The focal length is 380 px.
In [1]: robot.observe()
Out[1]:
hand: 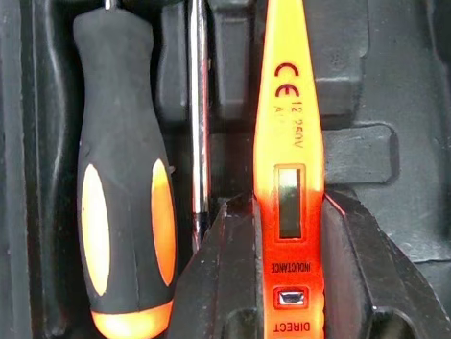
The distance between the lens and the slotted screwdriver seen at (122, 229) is 0.09 m.
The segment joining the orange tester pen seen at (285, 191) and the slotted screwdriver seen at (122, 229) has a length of 0.04 m.
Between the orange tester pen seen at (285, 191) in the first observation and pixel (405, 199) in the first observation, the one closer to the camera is the orange tester pen seen at (285, 191) in the first observation.
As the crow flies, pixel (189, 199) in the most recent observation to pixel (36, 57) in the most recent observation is 0.05 m.
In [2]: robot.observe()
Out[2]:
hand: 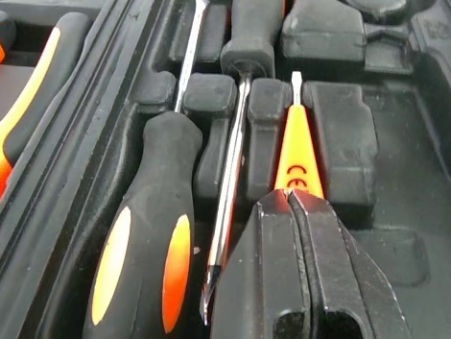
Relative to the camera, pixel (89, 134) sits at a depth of 0.12 m.
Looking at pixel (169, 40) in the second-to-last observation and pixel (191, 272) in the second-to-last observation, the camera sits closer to pixel (191, 272) in the second-to-last observation.
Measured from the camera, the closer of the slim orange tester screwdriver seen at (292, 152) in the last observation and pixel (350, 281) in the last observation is pixel (350, 281) in the last observation.
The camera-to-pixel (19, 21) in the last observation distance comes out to 0.17 m.
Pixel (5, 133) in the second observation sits 0.12 m from the camera.
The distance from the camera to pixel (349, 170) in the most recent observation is 0.11 m.
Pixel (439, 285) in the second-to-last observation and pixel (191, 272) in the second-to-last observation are 0.09 m apart.
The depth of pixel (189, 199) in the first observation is 0.11 m.
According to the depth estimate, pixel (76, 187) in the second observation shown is 0.10 m from the camera.
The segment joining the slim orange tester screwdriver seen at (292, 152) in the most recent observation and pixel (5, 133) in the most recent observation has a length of 0.09 m.
